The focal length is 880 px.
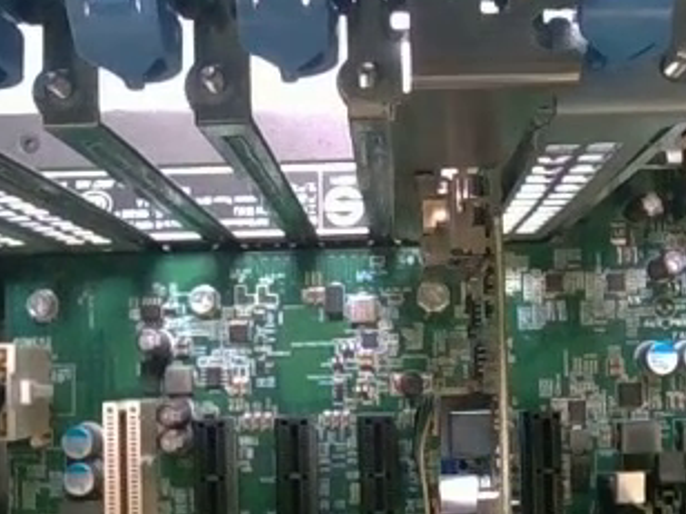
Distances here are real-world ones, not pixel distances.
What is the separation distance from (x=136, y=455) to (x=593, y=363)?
116 mm

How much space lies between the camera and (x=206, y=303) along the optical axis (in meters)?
0.227

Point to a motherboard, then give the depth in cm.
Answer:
(301, 366), 22.4 cm

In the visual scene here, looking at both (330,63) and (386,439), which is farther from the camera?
(386,439)

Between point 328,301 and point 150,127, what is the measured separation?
102 millimetres

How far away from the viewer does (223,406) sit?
0.734 ft

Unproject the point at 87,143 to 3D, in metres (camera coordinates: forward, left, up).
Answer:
(0.132, 0.037, 0.016)

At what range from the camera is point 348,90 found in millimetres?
118

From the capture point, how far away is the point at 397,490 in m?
0.214

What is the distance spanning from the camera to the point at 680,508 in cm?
20.7

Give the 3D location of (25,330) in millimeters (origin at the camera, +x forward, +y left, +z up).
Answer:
(229, 82, -19)

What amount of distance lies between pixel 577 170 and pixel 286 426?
105 mm

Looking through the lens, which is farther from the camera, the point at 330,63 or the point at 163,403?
the point at 163,403

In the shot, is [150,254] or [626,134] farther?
[150,254]

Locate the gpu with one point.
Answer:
[459,477]

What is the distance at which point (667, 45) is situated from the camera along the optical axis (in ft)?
0.357

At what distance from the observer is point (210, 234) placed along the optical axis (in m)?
0.213

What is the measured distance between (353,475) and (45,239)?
0.307 feet

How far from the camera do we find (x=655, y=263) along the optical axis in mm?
222
